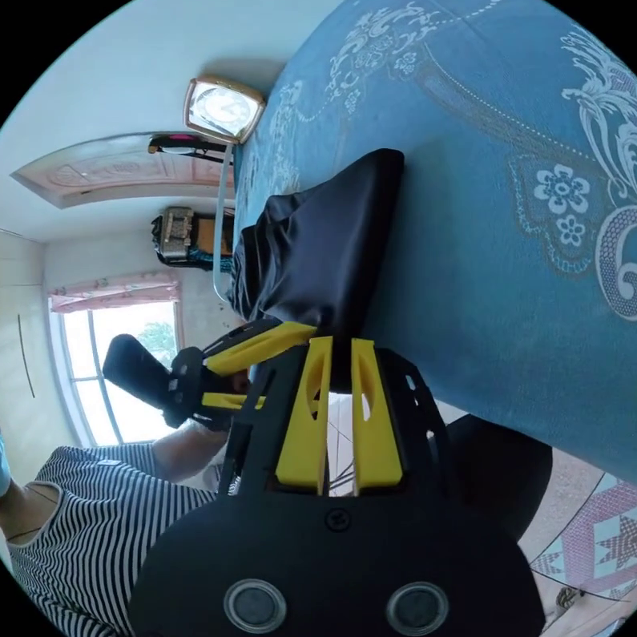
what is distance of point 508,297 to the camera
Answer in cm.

12.0 cm

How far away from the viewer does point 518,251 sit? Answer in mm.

113 mm

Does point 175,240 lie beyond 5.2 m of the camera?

no

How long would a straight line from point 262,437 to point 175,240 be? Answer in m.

2.905 m

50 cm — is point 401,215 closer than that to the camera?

yes

